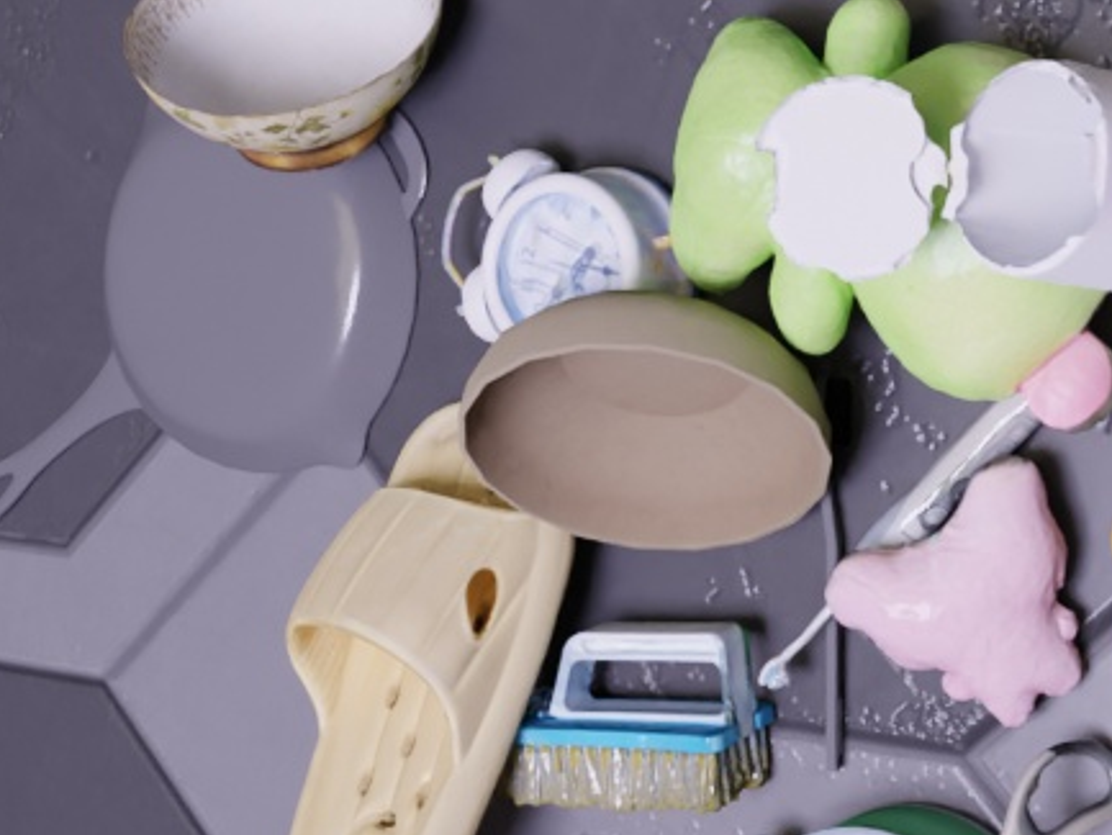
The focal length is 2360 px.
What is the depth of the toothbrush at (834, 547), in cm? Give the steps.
Edges: (839, 374), (829, 767)
Physical size across the view ≈ 16.4 cm
Size in pixels = sqrt((839 - 829)^2 + (767 - 374)^2) = 393 px
Distance from the camera = focal length * physical size / size in pixels = 2360 * 16.4 / 393 = 98.5 cm
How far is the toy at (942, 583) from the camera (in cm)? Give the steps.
Edges: (830, 610), (1042, 476)
Physical size across the view ≈ 9.9 cm
Size in pixels = sqrt((1042 - 830)^2 + (610 - 476)^2) = 251 px
Distance from the camera = focal length * physical size / size in pixels = 2360 * 9.9 / 251 = 93.1 cm
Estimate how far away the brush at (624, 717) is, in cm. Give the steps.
Edges: (522, 724), (772, 722)
Physical size across the view ≈ 10.8 cm
Size in pixels = sqrt((772 - 522)^2 + (724 - 722)^2) = 250 px
Distance from the camera = focal length * physical size / size in pixels = 2360 * 10.8 / 250 = 102.0 cm
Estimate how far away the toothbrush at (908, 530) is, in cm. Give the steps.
Edges: (1026, 403), (757, 680)
Physical size across the view ≈ 15.7 cm
Size in pixels = sqrt((1026 - 757)^2 + (680 - 403)^2) = 386 px
Distance from the camera = focal length * physical size / size in pixels = 2360 * 15.7 / 386 = 96.0 cm
